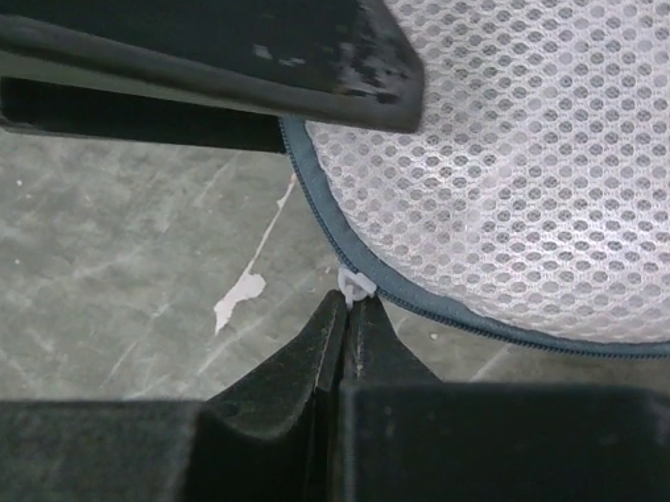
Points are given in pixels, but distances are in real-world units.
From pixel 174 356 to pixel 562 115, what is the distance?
21.6 centimetres

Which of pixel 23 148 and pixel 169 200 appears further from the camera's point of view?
pixel 23 148

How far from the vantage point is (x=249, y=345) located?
266mm

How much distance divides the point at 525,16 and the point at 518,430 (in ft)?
0.354

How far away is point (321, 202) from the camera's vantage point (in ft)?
0.444

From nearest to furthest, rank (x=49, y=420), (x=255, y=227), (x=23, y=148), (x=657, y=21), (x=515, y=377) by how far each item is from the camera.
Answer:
(x=49, y=420) < (x=657, y=21) < (x=515, y=377) < (x=255, y=227) < (x=23, y=148)

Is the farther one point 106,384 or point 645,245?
point 106,384

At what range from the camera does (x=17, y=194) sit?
32.5 centimetres

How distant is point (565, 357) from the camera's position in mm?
224

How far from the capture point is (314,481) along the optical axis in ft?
0.184

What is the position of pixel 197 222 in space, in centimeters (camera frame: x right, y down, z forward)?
(-6.7, -1.4, 28.7)

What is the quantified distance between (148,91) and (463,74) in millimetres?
69

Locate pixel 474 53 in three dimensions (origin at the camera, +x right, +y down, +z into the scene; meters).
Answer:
(0.030, -0.043, 0.121)

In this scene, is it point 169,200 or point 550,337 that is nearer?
point 550,337

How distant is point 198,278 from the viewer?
280 mm

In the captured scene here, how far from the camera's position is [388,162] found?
0.422ft

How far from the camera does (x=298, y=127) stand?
0.139 meters

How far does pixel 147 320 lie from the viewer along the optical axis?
0.285 m

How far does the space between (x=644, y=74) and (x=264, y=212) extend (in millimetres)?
192

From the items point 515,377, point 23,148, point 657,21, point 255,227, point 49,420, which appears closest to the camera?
point 49,420

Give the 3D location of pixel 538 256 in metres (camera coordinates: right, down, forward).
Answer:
(0.043, 0.001, 0.118)

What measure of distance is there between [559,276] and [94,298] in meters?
0.246

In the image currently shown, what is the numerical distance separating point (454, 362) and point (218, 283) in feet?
0.382
